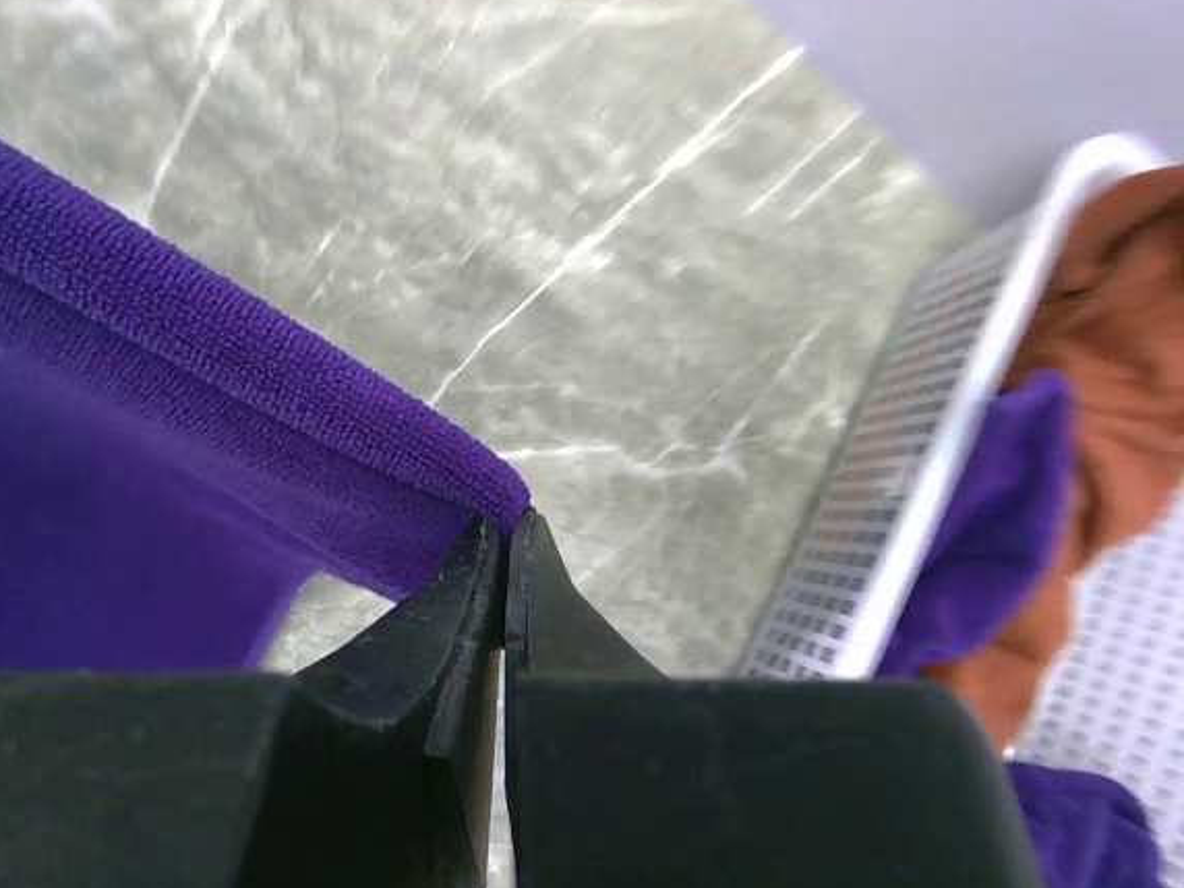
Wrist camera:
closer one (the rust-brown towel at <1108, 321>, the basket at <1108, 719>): rust-brown towel
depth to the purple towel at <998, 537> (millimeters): 332
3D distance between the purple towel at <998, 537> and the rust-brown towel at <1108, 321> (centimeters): 10.5
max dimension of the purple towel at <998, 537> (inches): 4.9
